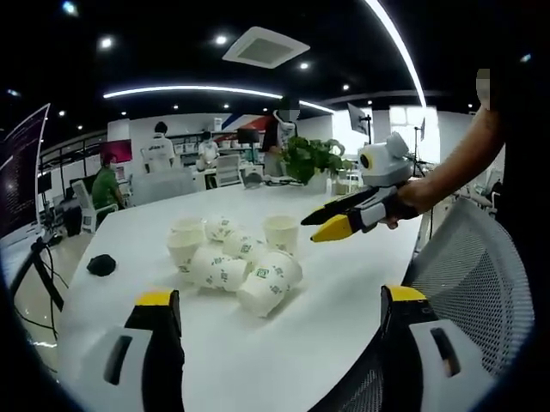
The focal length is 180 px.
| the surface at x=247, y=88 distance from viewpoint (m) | 3.92 |
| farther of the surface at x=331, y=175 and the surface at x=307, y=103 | surface at x=307, y=103 |
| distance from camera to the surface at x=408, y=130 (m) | 4.09 |
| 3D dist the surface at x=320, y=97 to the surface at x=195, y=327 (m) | 6.09 |
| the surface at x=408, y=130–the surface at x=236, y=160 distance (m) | 4.95 |
